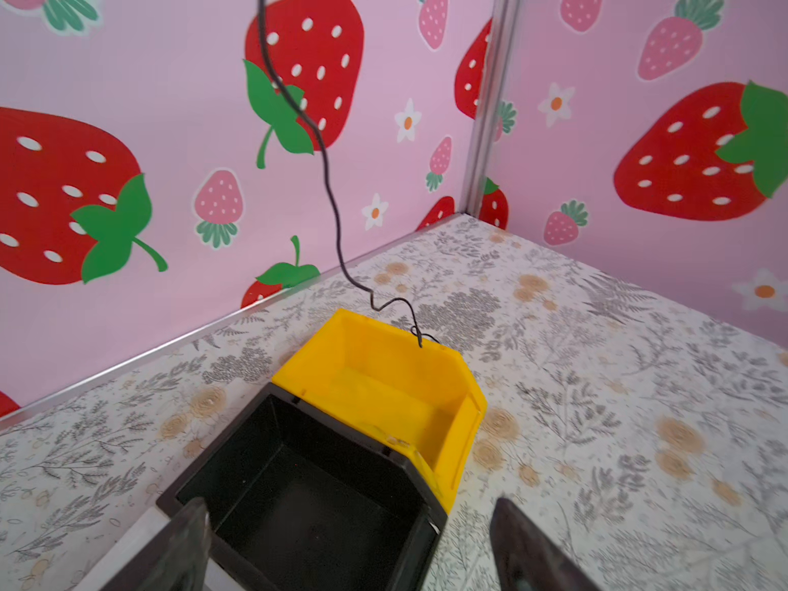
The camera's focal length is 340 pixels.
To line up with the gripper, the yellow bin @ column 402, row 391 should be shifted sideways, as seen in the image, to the left.
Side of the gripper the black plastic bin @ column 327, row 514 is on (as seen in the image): left
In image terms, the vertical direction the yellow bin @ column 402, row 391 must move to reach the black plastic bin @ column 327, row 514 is down.
